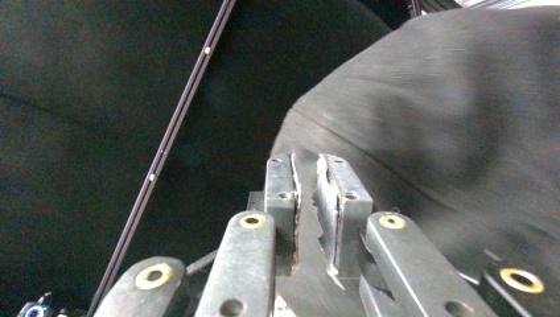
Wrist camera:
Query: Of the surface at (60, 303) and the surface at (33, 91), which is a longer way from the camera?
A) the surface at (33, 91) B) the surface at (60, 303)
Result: B)
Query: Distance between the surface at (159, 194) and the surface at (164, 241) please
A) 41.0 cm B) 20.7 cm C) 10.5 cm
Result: B)
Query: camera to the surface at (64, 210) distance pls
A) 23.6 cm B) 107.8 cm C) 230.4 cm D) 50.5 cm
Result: B)
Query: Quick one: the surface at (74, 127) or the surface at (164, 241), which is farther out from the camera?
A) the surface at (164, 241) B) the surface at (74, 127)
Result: A)
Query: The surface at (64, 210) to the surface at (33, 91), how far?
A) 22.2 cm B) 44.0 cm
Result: B)
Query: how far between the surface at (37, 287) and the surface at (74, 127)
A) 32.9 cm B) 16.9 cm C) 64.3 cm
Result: C)
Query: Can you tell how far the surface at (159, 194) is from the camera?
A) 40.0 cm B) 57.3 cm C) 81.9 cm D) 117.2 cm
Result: D)
